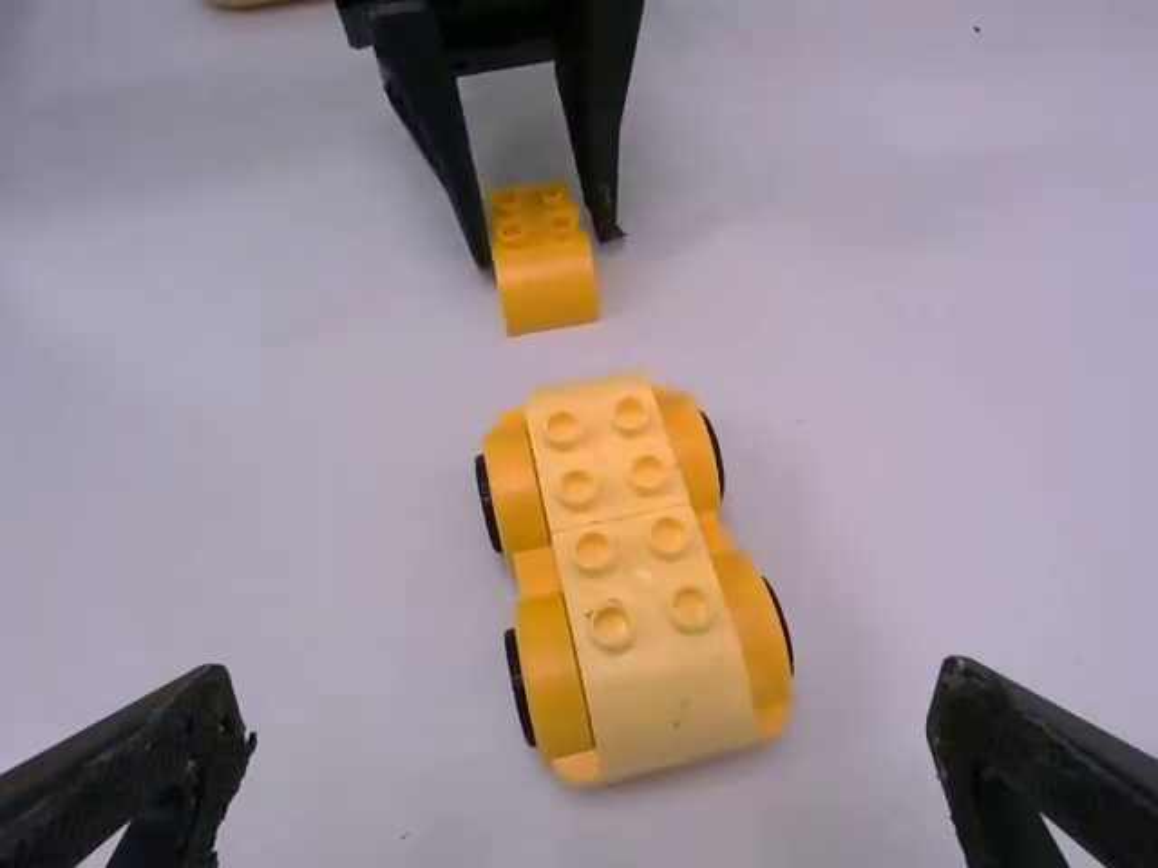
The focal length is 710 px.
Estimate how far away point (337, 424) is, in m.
0.219
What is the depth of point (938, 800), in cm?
15.7
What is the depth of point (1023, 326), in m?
0.228
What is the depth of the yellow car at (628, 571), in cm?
15.8
